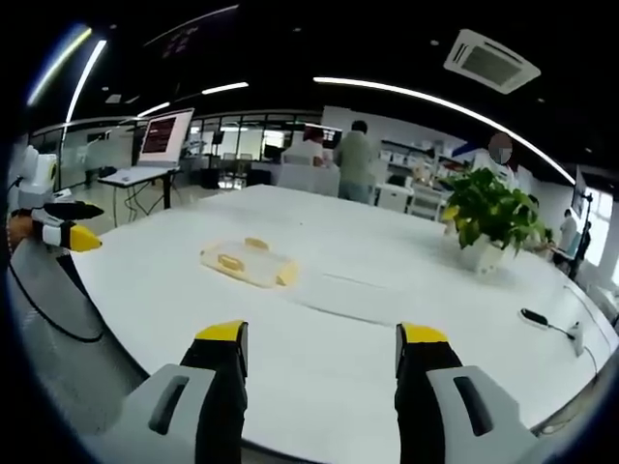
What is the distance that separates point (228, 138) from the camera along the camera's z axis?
16.092 feet

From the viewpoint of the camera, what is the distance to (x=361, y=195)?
261.9 centimetres

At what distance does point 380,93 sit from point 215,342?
6.02 m

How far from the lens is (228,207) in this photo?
73.7 cm

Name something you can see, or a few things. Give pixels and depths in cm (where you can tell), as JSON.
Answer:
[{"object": "black cable plug", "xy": [542, 321]}, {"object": "potted green plant", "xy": [488, 225], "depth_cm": 43.5}]

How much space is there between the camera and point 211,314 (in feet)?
0.82

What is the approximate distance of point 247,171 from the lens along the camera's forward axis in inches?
184.95

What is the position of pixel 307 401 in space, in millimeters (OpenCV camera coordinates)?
(-11, 172, 160)

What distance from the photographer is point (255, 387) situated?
0.546ft

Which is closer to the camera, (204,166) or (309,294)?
(309,294)

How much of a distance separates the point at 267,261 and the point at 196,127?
6433mm

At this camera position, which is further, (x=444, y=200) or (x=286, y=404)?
(x=444, y=200)

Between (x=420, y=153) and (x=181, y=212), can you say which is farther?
(x=420, y=153)

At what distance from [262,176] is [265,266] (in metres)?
4.66

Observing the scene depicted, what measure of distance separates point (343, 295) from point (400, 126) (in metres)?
5.70

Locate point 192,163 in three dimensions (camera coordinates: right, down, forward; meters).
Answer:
(-3.192, -1.828, 4.296)

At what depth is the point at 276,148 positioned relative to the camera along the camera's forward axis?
4869 millimetres

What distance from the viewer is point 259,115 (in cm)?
479.0
